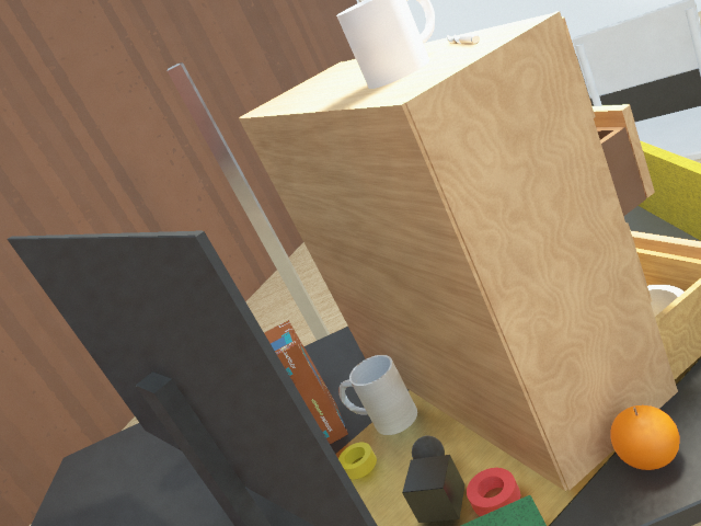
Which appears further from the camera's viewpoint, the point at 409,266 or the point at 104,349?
the point at 104,349

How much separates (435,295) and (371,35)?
282 millimetres

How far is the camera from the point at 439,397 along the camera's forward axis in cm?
92.1

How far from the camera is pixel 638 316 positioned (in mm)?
733

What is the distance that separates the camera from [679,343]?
0.789 meters

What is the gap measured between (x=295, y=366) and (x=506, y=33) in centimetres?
53.5

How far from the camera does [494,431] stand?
81.4 cm

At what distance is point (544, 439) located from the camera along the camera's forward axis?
0.705 metres

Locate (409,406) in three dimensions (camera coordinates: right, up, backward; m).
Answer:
(0.084, -0.206, -0.950)

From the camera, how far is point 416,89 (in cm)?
59.1

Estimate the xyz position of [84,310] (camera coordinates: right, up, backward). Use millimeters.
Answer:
(-343, -62, -857)

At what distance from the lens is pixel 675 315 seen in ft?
2.549

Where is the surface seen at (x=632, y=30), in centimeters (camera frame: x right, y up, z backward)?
(101.9, 84.0, -237.8)

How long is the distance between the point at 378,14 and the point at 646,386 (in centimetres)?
50.9

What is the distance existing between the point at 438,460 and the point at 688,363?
0.328 metres

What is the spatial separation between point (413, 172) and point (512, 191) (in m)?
0.097

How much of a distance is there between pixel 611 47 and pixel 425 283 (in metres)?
2.090

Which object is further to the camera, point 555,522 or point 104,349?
point 104,349

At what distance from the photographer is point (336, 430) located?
99.4cm

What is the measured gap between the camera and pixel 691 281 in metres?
0.852
